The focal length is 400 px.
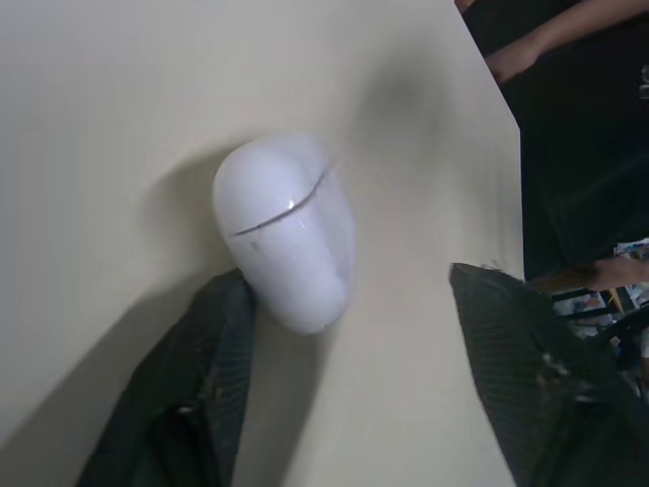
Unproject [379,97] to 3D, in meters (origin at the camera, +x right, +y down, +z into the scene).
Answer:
(0.027, -0.073, 0.201)

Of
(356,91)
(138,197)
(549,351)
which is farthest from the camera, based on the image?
(356,91)

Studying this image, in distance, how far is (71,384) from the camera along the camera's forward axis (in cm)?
6.9

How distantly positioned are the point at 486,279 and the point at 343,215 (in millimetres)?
34

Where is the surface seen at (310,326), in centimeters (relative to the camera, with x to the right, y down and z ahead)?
(-0.3, 1.8, 8.8)

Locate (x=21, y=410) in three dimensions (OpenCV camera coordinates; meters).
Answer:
(-0.050, 0.027, 0.064)

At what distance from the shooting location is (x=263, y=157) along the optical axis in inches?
3.06

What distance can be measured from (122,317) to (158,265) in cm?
1.3

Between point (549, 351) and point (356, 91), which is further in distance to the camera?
point (356, 91)

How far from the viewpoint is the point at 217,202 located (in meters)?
0.08

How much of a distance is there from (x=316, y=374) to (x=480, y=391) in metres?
0.04

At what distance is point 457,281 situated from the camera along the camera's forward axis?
0.318ft

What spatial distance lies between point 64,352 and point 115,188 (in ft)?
0.11

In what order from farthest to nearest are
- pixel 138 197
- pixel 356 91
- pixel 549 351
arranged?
pixel 356 91
pixel 138 197
pixel 549 351

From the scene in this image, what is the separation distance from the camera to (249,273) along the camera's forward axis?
0.08m

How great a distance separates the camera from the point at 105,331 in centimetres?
7.5

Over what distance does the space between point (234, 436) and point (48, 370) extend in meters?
0.03

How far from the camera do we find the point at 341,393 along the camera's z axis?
0.375 feet

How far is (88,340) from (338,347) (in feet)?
0.22

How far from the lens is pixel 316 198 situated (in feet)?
0.27

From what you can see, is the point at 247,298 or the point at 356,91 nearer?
the point at 247,298

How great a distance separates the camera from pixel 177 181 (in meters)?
0.09

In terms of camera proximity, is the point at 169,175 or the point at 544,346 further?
the point at 169,175
